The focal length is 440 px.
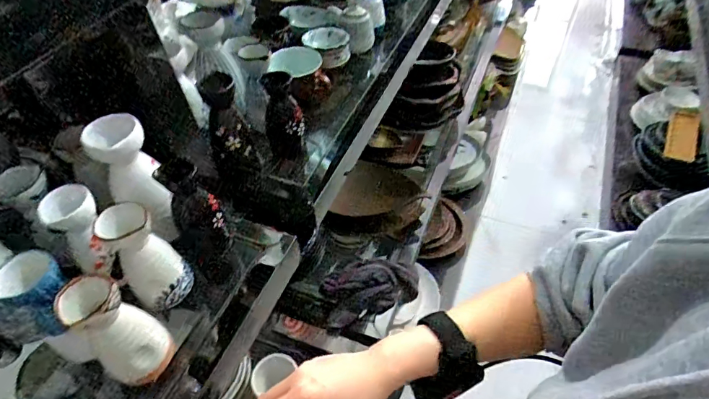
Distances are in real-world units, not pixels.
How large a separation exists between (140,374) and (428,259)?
1.14 metres

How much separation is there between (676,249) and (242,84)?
595 millimetres

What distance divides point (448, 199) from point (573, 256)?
1.42 meters

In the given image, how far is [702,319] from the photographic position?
0.22 m

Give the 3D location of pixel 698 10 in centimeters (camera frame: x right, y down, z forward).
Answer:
(155.0, -85.1, 198.1)

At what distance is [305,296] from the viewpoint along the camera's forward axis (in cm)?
86.6

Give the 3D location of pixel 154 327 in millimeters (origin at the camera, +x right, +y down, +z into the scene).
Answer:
(-205, 131, 451)

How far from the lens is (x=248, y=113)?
689 mm

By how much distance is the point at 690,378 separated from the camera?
0.607 feet

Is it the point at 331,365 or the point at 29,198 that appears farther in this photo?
the point at 29,198

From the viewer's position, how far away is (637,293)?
25.7 centimetres

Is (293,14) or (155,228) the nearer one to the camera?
(155,228)

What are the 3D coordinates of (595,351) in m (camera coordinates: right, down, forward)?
(0.164, 0.103, 0.299)

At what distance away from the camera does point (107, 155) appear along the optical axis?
0.47 metres

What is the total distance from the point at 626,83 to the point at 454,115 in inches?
65.09

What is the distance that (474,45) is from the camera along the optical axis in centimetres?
179.5

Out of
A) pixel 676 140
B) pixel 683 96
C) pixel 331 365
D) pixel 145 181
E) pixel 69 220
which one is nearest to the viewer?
pixel 331 365

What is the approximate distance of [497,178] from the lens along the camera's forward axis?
189.0 centimetres

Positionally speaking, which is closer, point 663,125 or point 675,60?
point 663,125

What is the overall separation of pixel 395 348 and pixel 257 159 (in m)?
0.37

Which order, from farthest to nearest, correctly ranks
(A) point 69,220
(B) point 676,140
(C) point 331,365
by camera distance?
(B) point 676,140
(A) point 69,220
(C) point 331,365

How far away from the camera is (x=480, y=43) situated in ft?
5.97

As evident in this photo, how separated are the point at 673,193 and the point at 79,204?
1940 millimetres
